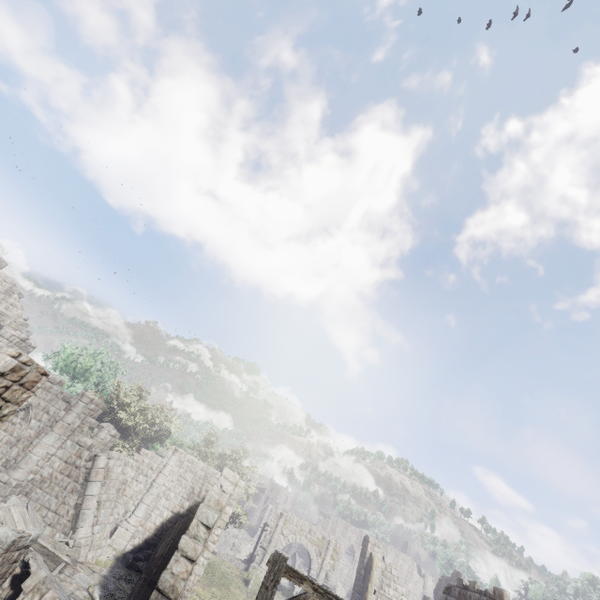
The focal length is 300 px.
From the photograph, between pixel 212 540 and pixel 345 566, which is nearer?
pixel 212 540

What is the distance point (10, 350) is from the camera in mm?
5539

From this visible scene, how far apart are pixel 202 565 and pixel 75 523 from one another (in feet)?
22.1

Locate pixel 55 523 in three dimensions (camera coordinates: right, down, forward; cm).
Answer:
(-1225, 1121, 1505)

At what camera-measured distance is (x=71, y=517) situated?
602 inches

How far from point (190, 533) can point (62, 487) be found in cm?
1074

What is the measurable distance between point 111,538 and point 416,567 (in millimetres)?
60182

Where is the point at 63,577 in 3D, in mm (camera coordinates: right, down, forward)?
(-9512, 11132, 12055)

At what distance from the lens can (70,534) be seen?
13.5 meters

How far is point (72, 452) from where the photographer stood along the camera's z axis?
16.7m

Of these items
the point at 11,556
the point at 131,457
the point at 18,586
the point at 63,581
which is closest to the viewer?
the point at 11,556

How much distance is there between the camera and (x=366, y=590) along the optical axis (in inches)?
875

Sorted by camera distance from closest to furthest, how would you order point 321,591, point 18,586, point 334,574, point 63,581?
point 321,591, point 18,586, point 63,581, point 334,574

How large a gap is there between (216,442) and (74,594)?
710 inches

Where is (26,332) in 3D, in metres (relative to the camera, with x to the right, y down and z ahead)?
(-22.50, 2.66, 24.70)

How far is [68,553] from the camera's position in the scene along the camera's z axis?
553 inches

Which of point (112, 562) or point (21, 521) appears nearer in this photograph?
point (21, 521)

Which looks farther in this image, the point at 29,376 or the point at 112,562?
the point at 112,562

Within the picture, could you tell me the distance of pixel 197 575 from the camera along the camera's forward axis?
14.7 meters

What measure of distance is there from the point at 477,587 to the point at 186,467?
59.0 ft

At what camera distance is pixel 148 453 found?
21500 mm

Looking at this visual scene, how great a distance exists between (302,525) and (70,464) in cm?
2542

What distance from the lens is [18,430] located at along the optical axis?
17047 millimetres
